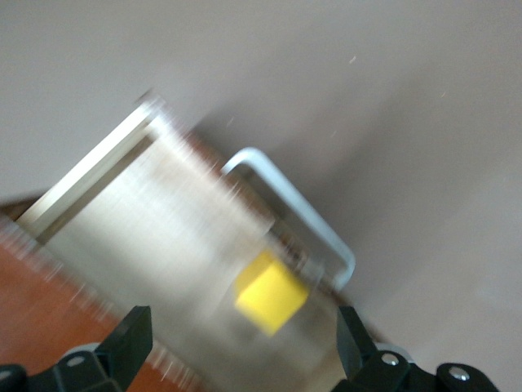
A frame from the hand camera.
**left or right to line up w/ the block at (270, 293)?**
right

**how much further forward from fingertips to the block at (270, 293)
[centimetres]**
12.2

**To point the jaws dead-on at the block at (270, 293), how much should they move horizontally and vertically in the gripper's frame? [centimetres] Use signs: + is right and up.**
(1.6, -3.4)

